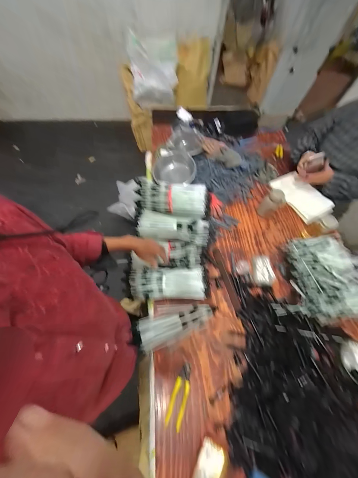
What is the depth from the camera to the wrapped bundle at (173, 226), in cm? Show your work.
Edges: (137, 223), (209, 235)
Real size across the line of sight ~ 28.6 cm
Size in the image = sqrt((209 - 137)**2 + (235 - 223)**2) = 73 px
Focal length ~ 180 px
Distance from the camera = focal length * real size / size in the image = 180 * 28.6 / 73 = 70.5 cm
